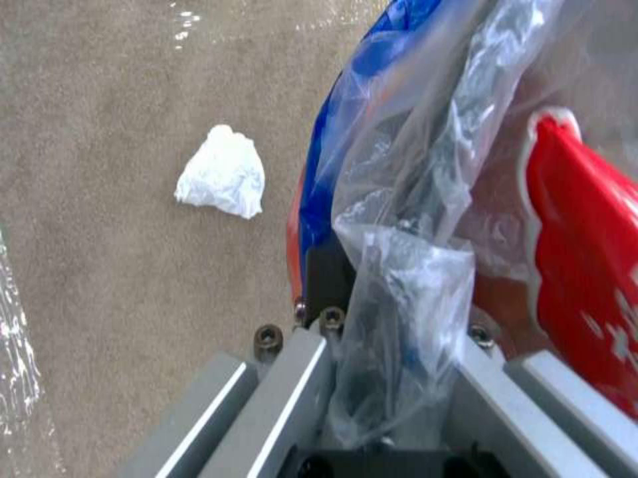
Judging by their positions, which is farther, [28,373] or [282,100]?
[282,100]

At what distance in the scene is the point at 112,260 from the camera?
1.273ft

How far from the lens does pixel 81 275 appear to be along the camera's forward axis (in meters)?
0.376

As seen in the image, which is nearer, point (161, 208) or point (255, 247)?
point (161, 208)

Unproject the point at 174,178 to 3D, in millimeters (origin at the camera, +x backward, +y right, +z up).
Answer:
(-415, -184, 57)

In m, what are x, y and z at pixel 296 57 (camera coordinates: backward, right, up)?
(-0.483, -0.032, 0.203)

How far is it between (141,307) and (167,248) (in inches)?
2.41

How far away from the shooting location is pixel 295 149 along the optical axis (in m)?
0.482

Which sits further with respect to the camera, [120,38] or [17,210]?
[120,38]

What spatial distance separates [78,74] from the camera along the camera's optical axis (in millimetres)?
380

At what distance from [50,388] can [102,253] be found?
0.123 metres

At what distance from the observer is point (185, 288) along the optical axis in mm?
418

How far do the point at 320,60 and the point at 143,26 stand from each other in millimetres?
242

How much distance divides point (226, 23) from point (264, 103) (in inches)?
3.70

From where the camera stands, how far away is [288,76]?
47.8cm

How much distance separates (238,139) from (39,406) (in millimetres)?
322

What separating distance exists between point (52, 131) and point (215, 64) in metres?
0.198

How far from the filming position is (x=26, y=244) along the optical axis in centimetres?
35.8

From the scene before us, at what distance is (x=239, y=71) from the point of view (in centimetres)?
44.9

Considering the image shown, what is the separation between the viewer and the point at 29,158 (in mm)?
361

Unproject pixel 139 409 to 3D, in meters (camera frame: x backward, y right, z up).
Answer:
(-0.396, -0.219, -0.158)
